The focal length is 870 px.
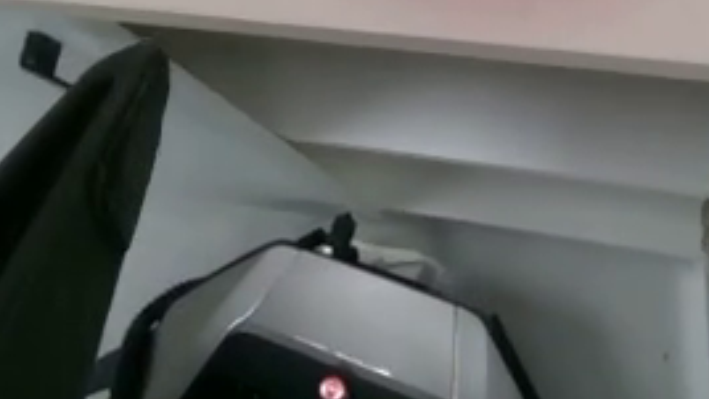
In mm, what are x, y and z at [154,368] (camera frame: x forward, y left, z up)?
(961, 209, -175)

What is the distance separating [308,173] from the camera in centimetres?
87.3

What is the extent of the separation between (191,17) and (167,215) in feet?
2.950

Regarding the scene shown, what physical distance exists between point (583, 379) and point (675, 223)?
0.813ft

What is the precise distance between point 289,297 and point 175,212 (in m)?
0.369

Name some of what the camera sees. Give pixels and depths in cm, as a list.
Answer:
- open cupboard (474,154): 68.0 cm

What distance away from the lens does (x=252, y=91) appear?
751 mm

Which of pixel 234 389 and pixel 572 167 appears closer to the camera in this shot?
pixel 572 167

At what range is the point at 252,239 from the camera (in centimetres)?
119.0

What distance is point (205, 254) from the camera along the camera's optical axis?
121.5 cm

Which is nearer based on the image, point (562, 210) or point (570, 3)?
point (570, 3)

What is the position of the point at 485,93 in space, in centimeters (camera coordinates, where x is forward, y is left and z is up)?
(68.4, -10.3, 8.4)

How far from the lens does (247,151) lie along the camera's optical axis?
81.4cm

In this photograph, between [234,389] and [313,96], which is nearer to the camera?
[313,96]

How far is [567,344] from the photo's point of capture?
3.387 feet

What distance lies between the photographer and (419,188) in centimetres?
97.3

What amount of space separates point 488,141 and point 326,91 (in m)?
0.146

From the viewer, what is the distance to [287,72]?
2.445 ft
